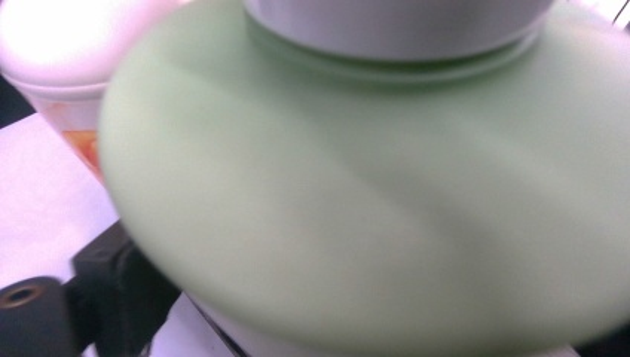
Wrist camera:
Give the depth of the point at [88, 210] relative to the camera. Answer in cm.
Around 25.6 cm
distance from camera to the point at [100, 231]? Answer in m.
Around 0.243 m
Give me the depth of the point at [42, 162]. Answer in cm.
Around 28.9 cm
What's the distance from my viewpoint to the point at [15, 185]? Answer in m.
Around 0.274 m
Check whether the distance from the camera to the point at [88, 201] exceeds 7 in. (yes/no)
Yes
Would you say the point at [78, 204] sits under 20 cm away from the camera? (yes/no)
No
